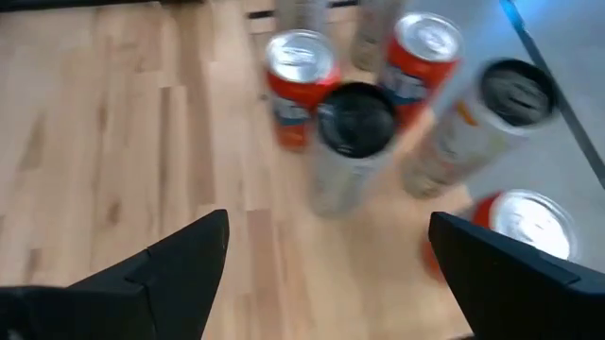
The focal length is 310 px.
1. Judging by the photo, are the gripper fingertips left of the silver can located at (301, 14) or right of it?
right
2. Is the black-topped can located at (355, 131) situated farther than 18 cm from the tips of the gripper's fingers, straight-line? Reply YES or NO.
NO
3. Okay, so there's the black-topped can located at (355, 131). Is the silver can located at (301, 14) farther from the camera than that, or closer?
farther
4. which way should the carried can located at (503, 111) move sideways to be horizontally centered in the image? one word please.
left
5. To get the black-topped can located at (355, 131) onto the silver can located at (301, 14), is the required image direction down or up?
up
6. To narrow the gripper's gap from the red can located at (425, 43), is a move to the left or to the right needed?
right
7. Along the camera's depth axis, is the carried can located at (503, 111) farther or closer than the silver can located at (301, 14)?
closer
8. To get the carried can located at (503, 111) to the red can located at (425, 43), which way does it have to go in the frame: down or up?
up
